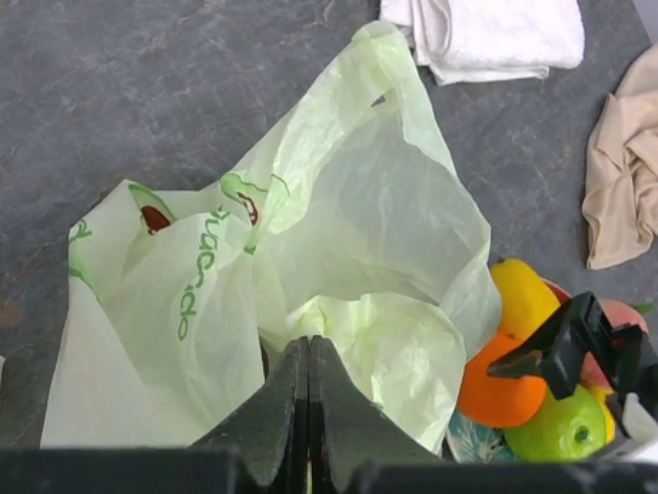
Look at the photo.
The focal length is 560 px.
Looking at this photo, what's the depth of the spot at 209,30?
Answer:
about 0.452 meters
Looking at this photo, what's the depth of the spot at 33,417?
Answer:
about 0.329 meters
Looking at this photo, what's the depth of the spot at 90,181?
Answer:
about 0.379 meters
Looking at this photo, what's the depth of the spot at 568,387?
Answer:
about 0.278 meters
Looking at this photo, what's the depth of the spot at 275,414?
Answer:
about 0.093 meters
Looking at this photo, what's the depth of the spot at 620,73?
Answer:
about 0.728 meters
